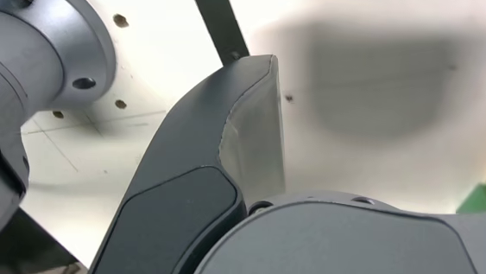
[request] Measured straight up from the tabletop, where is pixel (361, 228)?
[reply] It's 5.9 inches up.
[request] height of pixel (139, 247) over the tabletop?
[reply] Its height is 6.0 inches.
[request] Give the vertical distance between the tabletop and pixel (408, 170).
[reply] Its height is 0.0 inches.
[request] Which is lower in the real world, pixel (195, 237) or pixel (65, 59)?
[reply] Pixel (65, 59) is lower.
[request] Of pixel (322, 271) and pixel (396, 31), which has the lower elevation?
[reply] Pixel (396, 31) is lower.
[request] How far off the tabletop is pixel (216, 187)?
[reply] Its height is 5.5 inches.
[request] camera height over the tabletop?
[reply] The camera is at 7.2 inches.
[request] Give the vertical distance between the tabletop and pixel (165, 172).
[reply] It's 5.3 inches up.
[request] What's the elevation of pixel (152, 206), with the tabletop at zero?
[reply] Its height is 5.7 inches.
